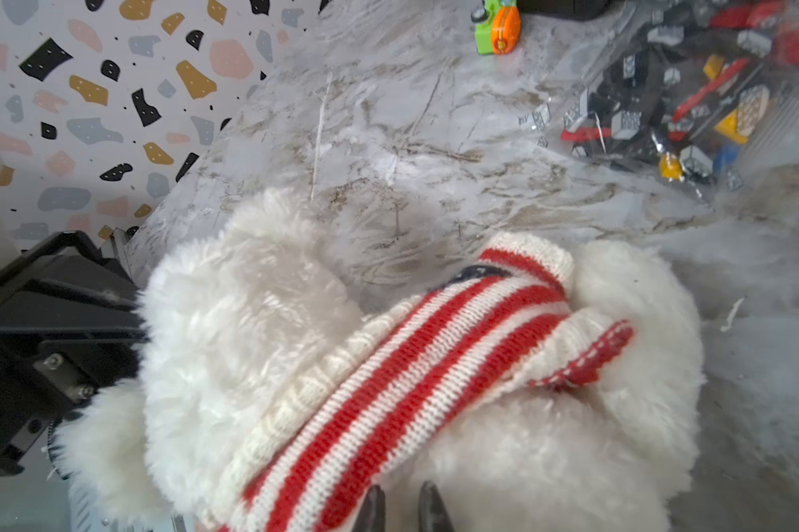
For the fingertips to be even with the teddy bear at 517,388, the arm must advance 2.1 cm.
Getting the TCP in line with the red-and-white striped knitted garment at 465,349 takes 2.1 cm right and 2.8 cm up.
The camera is separated from the red-and-white striped knitted garment by 10.6 cm.
Measured sideways from the fingers, the position of the teddy bear at 517,388 is 3.6 cm right.
